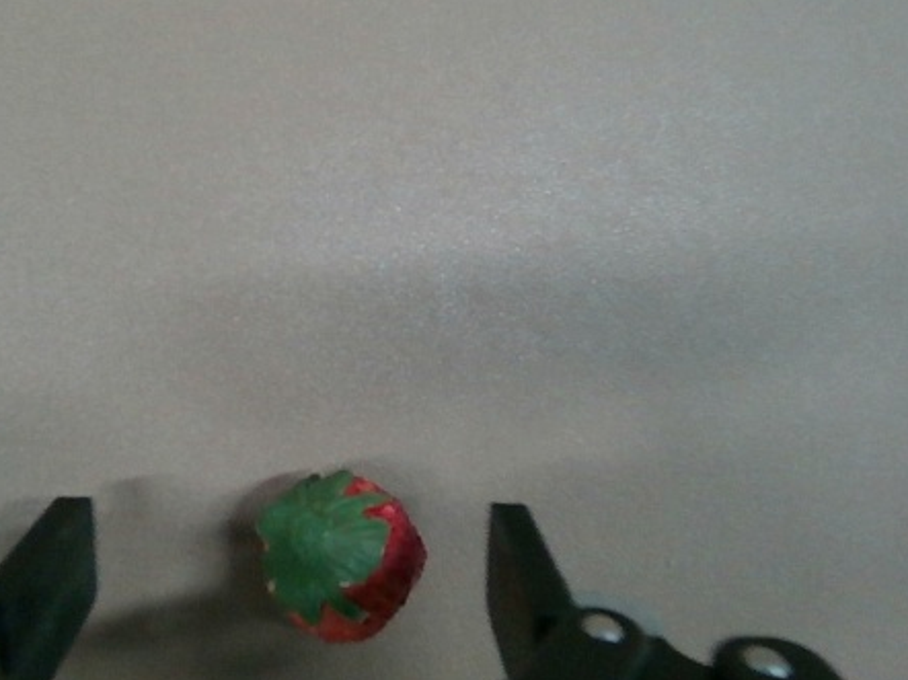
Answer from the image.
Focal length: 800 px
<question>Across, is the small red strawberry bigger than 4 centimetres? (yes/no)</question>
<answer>no</answer>
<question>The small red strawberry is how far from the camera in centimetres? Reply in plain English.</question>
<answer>Depth: 14.4 centimetres.</answer>
